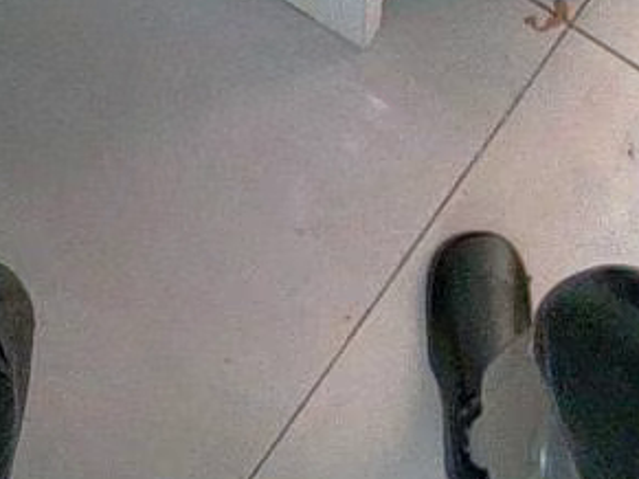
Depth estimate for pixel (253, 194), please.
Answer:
647 millimeters or so.
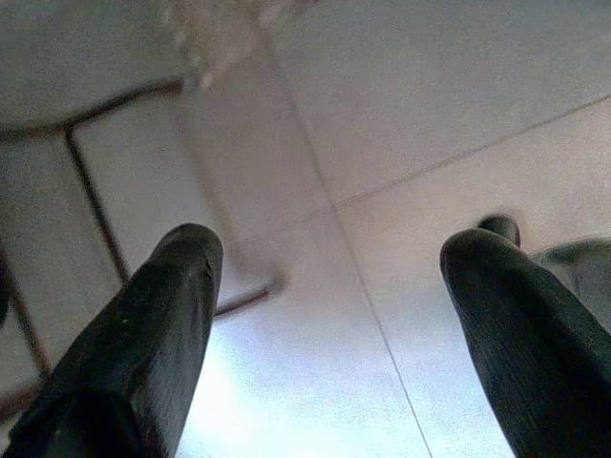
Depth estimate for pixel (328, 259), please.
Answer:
684 millimeters or so.
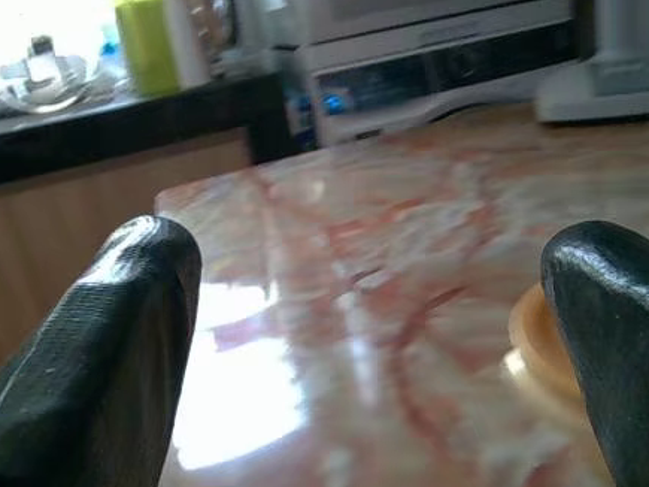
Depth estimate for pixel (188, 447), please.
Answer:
328 millimeters or so.
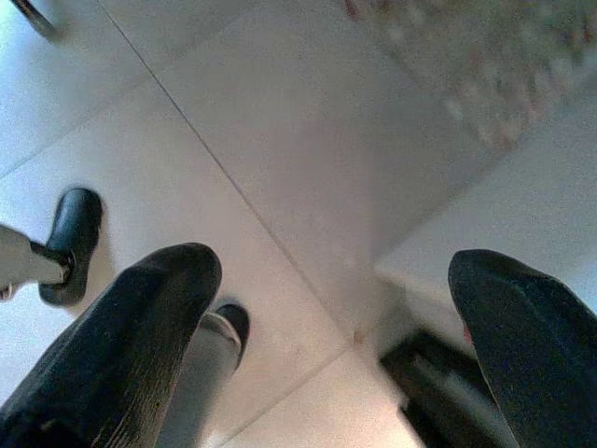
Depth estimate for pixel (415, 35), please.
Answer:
661 millimeters or so.
